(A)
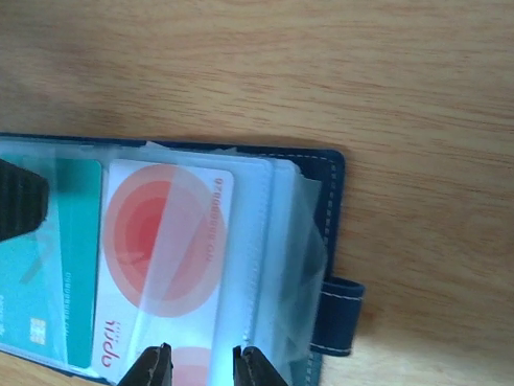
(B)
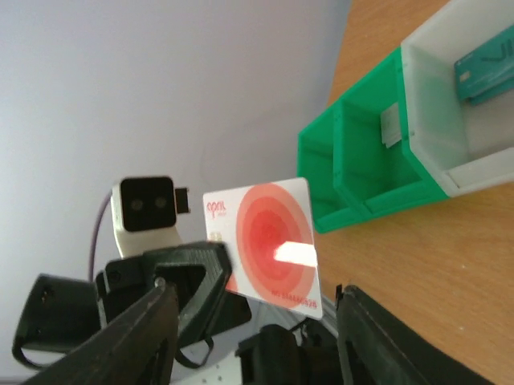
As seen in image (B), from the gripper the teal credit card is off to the right.
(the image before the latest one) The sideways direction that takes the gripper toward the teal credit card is left.
